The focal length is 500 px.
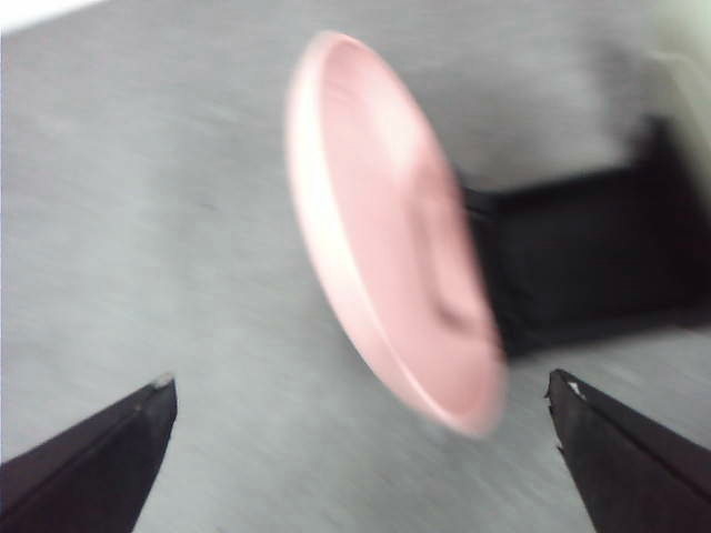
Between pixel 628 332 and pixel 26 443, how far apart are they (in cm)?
44.4

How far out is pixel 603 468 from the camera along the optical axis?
9.7cm

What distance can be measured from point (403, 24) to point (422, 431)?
35.3cm

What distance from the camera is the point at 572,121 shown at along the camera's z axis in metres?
0.390

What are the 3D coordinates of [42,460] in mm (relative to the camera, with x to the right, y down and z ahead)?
(-54, 32, 84)

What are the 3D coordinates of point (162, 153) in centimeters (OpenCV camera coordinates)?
(-18.6, -10.5, 46.8)

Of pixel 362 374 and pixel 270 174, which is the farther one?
pixel 270 174

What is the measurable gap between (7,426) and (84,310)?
4.19 inches

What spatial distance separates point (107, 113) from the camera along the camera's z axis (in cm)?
50.3

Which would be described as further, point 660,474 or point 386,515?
point 386,515

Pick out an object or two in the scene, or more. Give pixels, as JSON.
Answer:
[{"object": "pink plate", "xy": [393, 222]}]

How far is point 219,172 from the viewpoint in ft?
1.464

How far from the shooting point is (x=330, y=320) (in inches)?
14.69

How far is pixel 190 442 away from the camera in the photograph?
363 millimetres

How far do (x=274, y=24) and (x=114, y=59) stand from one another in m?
0.177

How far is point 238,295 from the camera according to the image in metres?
0.397

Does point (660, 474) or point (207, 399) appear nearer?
point (660, 474)

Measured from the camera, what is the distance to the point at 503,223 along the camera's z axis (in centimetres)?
35.7
